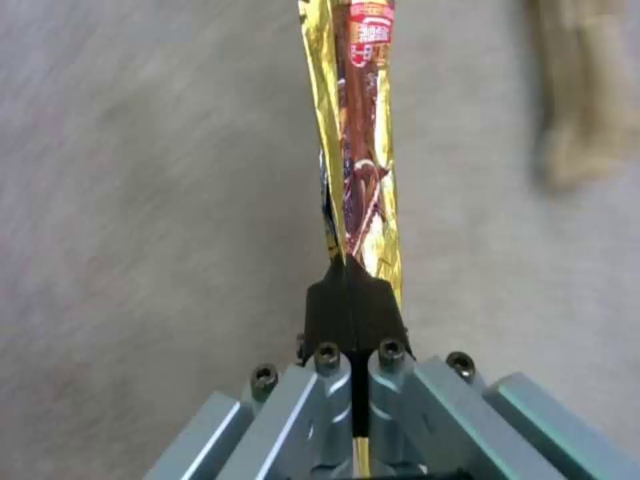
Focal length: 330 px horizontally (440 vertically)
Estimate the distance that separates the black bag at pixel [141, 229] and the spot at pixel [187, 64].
Not visible
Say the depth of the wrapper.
137 millimetres
